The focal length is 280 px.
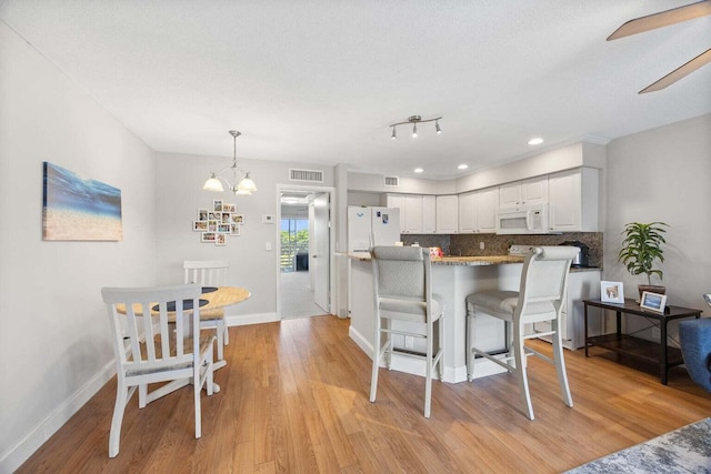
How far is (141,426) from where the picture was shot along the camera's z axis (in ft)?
6.17

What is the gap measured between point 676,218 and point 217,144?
5096 millimetres

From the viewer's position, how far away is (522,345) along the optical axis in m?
2.00

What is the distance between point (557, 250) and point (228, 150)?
3.74 meters

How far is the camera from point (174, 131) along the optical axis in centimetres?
307

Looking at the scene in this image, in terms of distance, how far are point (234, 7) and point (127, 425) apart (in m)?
2.62

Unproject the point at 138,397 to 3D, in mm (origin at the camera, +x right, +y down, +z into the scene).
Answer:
(-1674, 1241, 2188)

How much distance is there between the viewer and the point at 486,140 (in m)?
3.41

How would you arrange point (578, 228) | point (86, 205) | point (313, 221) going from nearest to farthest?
point (86, 205), point (578, 228), point (313, 221)

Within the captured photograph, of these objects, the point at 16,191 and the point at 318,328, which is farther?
the point at 318,328

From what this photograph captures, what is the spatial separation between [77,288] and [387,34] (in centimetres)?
277

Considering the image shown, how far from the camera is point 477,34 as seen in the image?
63.4 inches

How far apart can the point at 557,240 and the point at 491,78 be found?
2.85m

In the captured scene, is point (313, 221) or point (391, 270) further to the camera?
point (313, 221)

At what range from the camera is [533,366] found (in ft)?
8.86

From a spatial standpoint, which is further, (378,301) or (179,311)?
(378,301)

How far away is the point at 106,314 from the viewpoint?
99.1 inches

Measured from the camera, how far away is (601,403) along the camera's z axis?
2.12 m

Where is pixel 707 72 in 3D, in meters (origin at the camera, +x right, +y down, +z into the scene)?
(2.55, -1.19, 2.06)

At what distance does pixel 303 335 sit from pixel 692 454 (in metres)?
3.27

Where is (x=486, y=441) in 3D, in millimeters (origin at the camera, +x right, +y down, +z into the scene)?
(801, 1254, 1741)

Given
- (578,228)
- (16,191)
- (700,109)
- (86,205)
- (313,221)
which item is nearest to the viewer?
(16,191)

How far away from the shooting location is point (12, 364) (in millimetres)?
1555
